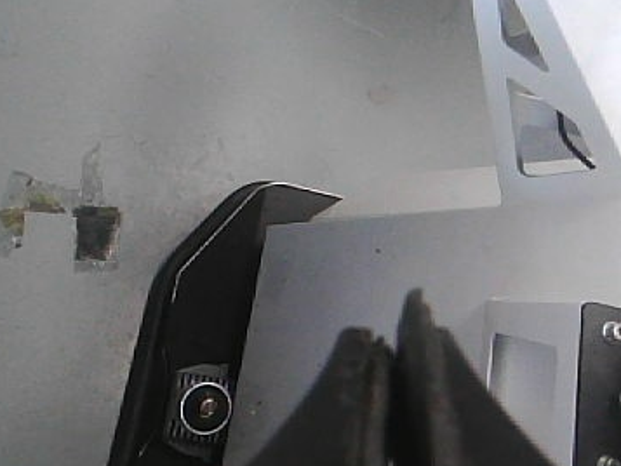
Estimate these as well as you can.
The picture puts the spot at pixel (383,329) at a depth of 65.5 centimeters.
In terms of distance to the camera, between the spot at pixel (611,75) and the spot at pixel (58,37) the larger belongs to the spot at pixel (58,37).
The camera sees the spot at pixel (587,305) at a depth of 33.0 centimeters.
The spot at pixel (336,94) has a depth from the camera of 114.2 centimeters.
